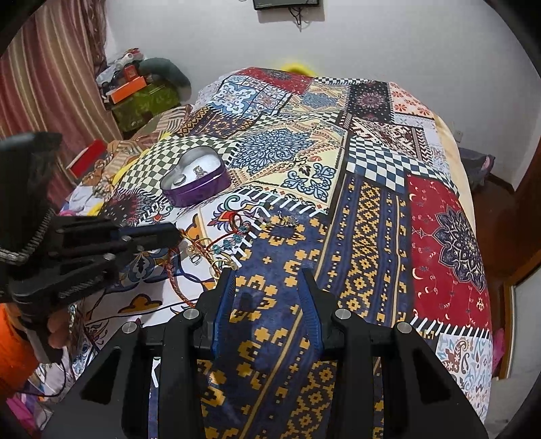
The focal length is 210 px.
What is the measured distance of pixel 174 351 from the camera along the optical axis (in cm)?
5.4

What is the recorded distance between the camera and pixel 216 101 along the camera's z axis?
496 millimetres

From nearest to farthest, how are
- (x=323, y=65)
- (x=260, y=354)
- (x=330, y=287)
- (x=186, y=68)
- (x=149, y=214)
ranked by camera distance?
(x=260, y=354), (x=330, y=287), (x=149, y=214), (x=323, y=65), (x=186, y=68)

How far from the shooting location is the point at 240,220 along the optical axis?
0.647 feet

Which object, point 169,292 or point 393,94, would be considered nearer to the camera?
point 169,292

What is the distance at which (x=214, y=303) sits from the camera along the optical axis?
85mm

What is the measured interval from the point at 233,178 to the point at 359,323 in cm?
25.8

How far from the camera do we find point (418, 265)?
0.157 m

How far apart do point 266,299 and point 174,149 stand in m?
0.359

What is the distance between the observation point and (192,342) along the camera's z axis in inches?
2.42

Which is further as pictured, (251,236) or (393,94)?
(393,94)

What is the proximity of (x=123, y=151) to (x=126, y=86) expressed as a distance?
734 millimetres

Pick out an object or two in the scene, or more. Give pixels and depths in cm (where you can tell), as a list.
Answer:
- patchwork bedspread (372, 203): 21.3 cm
- beaded bracelet (233, 241)

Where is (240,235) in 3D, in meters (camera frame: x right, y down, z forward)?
(-0.021, 0.011, 0.187)

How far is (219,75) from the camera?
1275mm

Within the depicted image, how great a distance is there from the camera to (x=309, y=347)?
0.114 m

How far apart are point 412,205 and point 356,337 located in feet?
0.697

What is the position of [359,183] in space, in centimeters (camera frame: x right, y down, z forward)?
(11.4, -4.7, 22.6)
